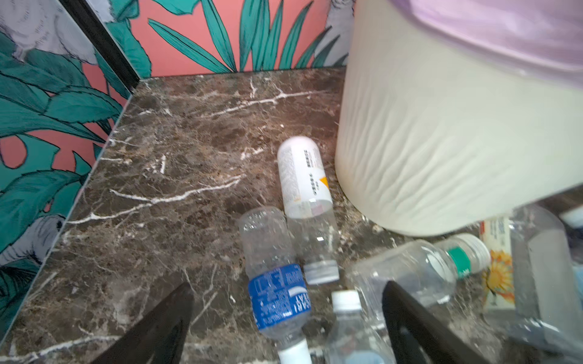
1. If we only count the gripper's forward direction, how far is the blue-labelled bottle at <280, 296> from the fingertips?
74 millimetres
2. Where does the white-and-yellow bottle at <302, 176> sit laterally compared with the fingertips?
right 25 millimetres
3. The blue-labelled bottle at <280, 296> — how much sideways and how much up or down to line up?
left 4 millimetres / down 109 millimetres
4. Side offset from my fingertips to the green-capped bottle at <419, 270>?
right 149 millimetres
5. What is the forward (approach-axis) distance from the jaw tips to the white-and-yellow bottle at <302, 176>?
181 millimetres
